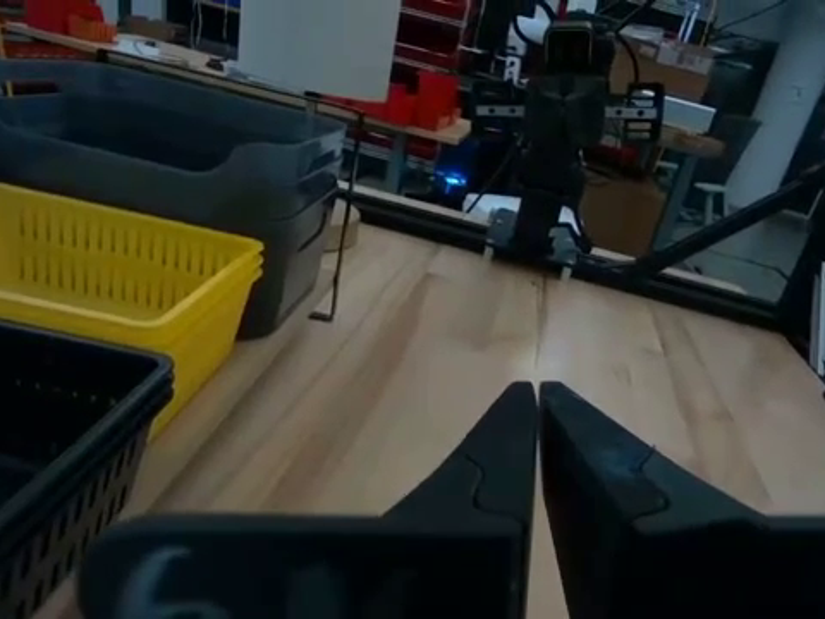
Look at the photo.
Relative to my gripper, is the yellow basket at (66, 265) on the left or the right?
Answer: Left
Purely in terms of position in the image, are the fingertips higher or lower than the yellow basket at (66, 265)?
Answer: Lower
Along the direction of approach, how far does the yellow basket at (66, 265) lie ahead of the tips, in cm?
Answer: 21.8 centimetres
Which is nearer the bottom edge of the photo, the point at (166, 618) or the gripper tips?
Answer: The point at (166, 618)
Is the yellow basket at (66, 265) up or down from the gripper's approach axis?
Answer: Down
